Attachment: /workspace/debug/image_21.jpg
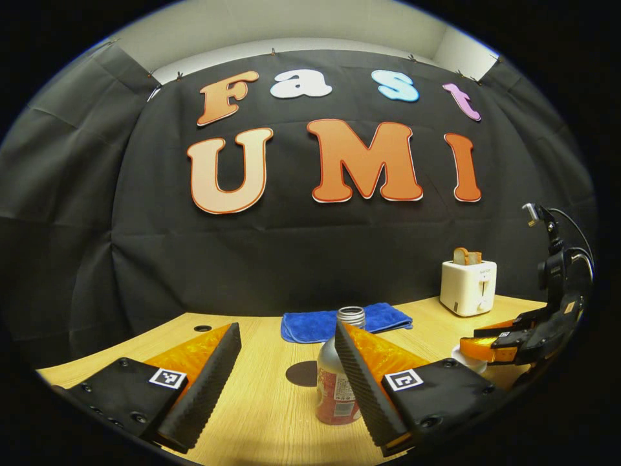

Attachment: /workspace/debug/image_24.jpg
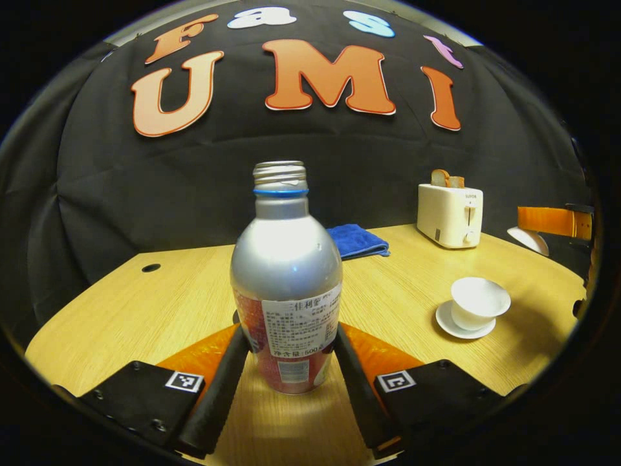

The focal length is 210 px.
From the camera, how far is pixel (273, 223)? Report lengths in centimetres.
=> approx. 8.9 centimetres
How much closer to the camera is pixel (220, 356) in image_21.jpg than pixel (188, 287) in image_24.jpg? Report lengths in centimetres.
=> 21.6 centimetres
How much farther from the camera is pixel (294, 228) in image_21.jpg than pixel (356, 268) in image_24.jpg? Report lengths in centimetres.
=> 21.1 centimetres
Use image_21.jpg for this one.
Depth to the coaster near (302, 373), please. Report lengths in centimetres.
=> approx. 28.5 centimetres
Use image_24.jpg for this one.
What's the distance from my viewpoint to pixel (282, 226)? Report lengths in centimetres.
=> approx. 8.8 centimetres
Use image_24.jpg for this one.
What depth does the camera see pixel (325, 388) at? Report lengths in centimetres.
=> approx. 12.7 centimetres
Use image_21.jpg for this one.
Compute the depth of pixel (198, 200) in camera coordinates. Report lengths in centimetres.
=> approx. 56.3 centimetres
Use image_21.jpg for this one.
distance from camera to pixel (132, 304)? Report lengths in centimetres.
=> approx. 53.7 centimetres
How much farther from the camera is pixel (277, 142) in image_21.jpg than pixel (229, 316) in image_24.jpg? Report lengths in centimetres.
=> 33.1 centimetres
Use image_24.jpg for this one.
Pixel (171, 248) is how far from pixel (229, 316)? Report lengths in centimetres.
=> approx. 38.6 centimetres
